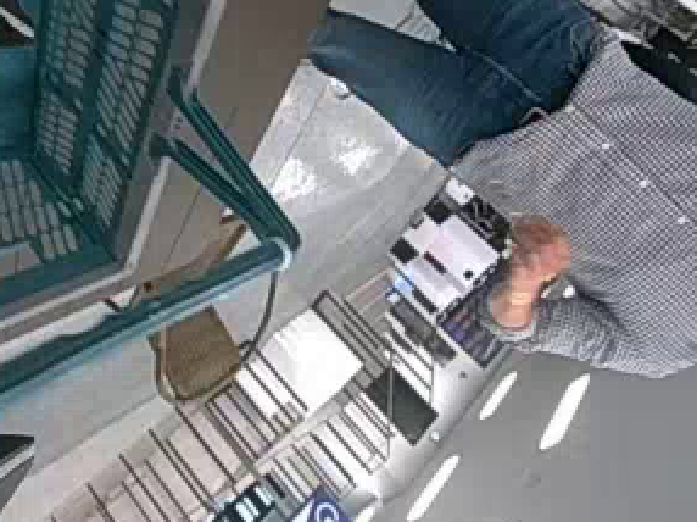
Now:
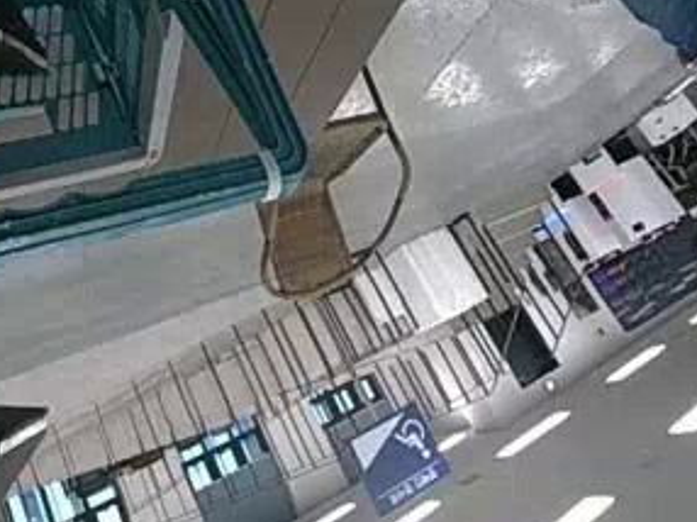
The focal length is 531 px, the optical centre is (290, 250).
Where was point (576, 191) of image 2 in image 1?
[412, 253]
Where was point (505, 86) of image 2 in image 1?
[335, 174]
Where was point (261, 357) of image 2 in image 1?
[155, 483]
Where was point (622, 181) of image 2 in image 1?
[446, 238]
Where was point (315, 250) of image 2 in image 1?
[204, 349]
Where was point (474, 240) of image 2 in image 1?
[338, 314]
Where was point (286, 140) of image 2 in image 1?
[284, 228]
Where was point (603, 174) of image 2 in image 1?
[429, 235]
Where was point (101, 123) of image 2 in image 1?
[79, 248]
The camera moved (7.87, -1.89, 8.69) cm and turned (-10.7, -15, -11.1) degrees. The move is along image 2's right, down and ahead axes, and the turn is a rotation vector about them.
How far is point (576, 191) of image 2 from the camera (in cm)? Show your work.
In image 1: (412, 253)
Lens distortion: small
With the camera's turn undone = (412, 253) rotated by (10.7, 15, 11.1) degrees = (581, 189)
Shift in x = 581 - 576 = 5 px, too small to triangulate
Depth by eye: about 577.0 cm
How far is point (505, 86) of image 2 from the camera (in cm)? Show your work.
In image 1: (335, 174)
Lens distortion: small
With the camera's turn undone = (335, 174) rotated by (10.7, 15, 11.1) degrees = (513, 86)
Shift in x = 513 - 505 = 8 px, too small to triangulate
Depth by eye: about 293.3 cm
